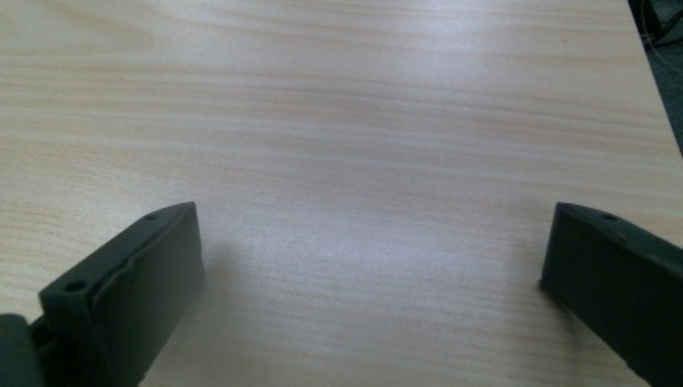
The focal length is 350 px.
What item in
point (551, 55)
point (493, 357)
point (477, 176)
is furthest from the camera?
point (551, 55)

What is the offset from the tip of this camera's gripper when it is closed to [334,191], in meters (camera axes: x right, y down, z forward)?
(-0.011, -0.009, -0.001)

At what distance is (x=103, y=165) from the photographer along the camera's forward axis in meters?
0.11

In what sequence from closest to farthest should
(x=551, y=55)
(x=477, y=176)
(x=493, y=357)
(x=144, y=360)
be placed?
(x=144, y=360) → (x=493, y=357) → (x=477, y=176) → (x=551, y=55)

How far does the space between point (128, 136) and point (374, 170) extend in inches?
3.35

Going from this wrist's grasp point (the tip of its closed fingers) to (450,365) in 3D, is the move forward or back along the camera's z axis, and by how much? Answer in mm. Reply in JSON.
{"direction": "back", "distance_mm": 22}

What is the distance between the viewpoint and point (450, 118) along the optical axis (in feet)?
0.41

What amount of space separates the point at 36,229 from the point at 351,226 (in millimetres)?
95

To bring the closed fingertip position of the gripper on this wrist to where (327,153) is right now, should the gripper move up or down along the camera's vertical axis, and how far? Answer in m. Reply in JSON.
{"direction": "up", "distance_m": 0.022}

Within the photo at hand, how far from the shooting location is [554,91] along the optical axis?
0.13 meters

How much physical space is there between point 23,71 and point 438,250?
165 millimetres

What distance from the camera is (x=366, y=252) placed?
0.10m

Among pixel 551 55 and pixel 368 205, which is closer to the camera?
pixel 368 205

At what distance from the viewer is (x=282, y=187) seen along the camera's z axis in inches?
4.40

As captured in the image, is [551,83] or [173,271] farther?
[551,83]

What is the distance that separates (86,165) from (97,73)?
0.04m

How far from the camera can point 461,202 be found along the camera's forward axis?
0.11m

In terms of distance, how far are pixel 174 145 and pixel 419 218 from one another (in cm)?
8.4

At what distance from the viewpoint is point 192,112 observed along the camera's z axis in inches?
4.89

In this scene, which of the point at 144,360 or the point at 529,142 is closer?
the point at 144,360

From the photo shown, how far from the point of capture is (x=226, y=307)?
96 millimetres

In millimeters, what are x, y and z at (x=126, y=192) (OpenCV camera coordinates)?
(-68, -1, 110)

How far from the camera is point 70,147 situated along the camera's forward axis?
0.385 feet

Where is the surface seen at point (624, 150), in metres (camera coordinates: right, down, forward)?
(0.097, -0.015, 0.119)

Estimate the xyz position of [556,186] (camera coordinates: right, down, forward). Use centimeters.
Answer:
(7.0, -0.3, 11.3)

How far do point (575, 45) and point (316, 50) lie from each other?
104mm

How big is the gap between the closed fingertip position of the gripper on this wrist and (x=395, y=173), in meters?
0.02
